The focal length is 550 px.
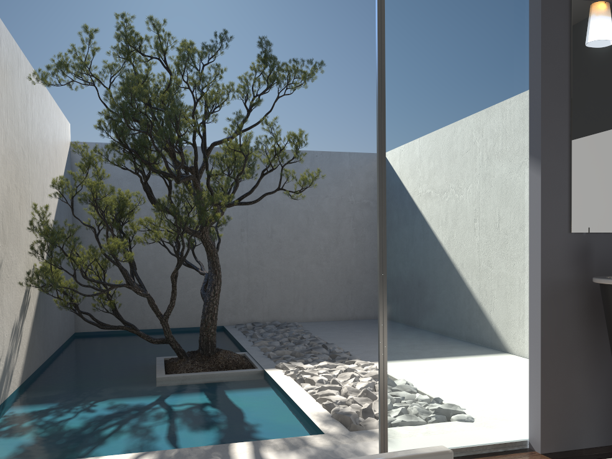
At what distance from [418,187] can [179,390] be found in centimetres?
287

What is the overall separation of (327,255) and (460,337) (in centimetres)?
598

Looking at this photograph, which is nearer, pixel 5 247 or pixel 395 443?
pixel 395 443

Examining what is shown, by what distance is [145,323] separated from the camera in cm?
813

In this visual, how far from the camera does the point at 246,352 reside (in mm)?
6191

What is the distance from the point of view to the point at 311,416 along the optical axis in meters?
3.69

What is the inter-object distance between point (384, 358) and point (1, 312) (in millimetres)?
3061

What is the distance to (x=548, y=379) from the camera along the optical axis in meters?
2.97

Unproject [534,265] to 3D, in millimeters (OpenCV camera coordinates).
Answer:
(1262, 202, 3037)

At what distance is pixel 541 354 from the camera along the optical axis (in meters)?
2.97

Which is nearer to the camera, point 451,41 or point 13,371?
point 451,41

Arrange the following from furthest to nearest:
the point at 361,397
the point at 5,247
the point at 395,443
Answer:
1. the point at 5,247
2. the point at 361,397
3. the point at 395,443

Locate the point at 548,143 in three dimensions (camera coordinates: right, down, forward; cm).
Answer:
(131, -46, 303)

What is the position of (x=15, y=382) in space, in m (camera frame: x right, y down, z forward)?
(-2.43, 1.28, 4.52)

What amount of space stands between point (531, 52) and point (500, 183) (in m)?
0.74

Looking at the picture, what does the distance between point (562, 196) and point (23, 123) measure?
15.1 ft

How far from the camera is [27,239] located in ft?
16.7

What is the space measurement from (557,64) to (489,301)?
134 centimetres

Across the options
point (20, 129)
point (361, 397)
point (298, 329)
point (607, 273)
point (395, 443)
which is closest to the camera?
point (395, 443)

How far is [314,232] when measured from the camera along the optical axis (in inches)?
350

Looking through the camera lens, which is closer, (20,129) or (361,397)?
(361,397)

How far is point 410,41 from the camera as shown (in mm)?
2962

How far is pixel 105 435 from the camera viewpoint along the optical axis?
137 inches
